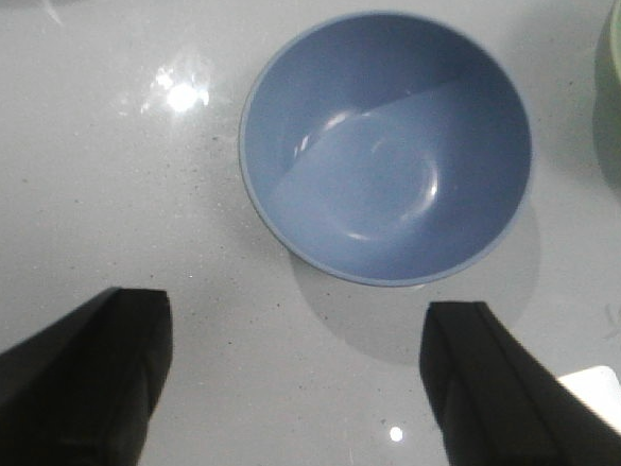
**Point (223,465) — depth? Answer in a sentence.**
The range from the camera to point (223,465) is 261 mm.

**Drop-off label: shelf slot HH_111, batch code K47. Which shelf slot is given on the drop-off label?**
The shelf slot is HH_111.

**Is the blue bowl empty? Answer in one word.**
Yes

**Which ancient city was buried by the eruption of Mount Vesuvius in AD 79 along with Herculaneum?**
Pompeii was buried by that eruption along with Herculaneum.

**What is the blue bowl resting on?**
A grey surface

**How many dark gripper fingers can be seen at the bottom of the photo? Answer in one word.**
Two

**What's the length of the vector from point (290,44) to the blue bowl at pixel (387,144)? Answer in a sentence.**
Measured point to point, point (290,44) and the blue bowl at pixel (387,144) are 82 mm apart.

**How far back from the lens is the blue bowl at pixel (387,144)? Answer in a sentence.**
The blue bowl at pixel (387,144) appears at a camera distance of 296 mm.

